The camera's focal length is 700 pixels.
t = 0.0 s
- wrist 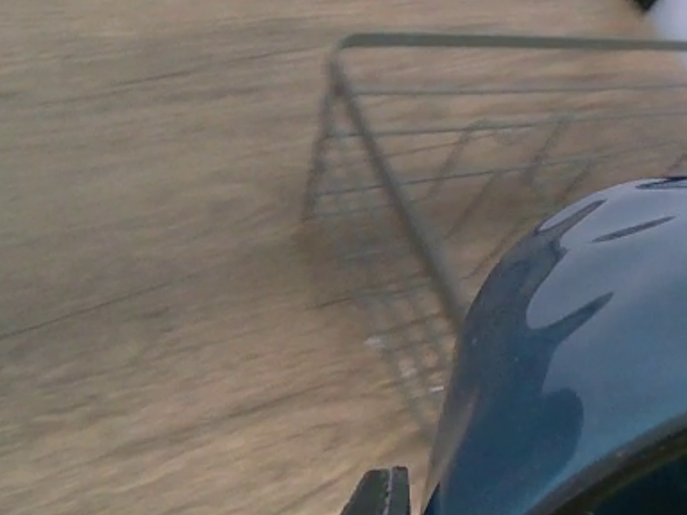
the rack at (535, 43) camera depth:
62 centimetres
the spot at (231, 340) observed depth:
37 centimetres
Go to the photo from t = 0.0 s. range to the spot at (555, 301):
9 centimetres
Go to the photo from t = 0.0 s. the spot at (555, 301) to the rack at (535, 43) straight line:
59 centimetres
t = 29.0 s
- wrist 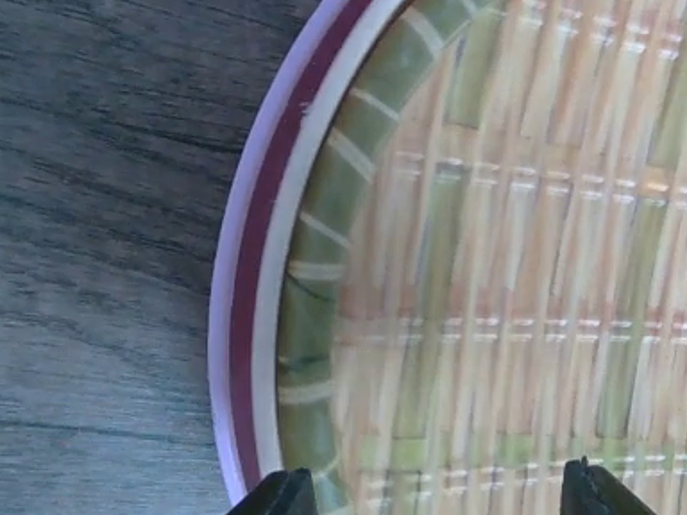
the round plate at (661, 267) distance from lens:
15 centimetres
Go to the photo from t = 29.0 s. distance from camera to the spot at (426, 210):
13 centimetres
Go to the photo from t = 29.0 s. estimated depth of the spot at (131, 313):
14 centimetres
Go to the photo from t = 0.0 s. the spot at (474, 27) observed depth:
60 centimetres
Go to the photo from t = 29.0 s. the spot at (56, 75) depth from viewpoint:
13 centimetres
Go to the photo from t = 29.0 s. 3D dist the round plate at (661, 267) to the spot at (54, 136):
12 centimetres
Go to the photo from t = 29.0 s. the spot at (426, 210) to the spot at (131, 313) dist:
6 centimetres
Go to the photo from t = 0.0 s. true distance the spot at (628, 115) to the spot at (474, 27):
16 centimetres
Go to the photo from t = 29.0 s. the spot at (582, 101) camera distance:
13 centimetres
